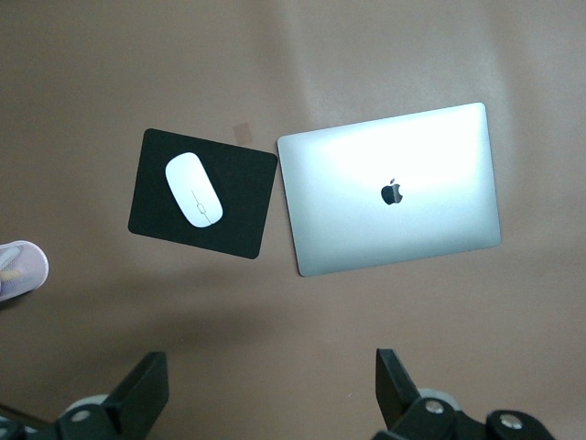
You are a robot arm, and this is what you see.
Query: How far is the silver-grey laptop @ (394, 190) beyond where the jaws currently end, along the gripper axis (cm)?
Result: 36.6 cm or so.
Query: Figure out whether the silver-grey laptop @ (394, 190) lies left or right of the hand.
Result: Right!
